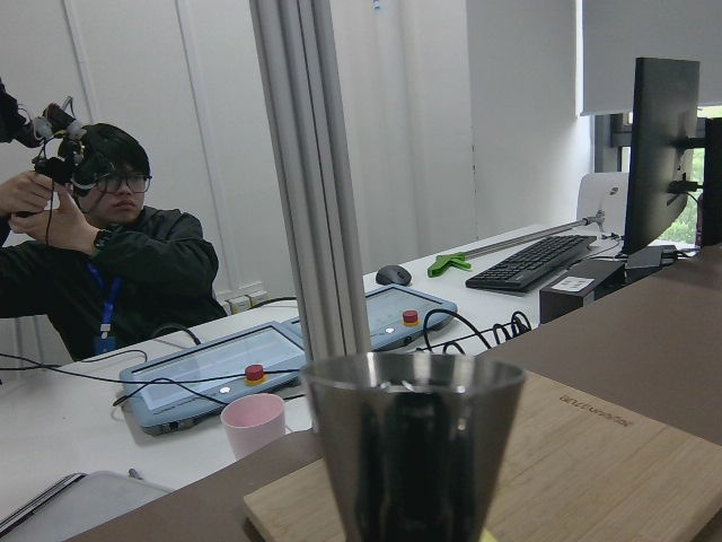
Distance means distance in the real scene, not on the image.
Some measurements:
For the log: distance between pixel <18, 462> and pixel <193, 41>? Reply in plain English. Just about 2.00 m.
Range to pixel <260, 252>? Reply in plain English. It's roughly 2.60 m from the lens.
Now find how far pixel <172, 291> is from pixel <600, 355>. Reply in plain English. It's about 0.95 m.
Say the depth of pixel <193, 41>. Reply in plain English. It's about 2.25 m away.
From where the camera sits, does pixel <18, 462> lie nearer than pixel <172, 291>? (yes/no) yes
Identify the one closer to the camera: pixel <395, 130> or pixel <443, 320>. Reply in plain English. pixel <443, 320>
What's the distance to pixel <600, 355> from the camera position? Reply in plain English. I'd estimate 0.63 m.
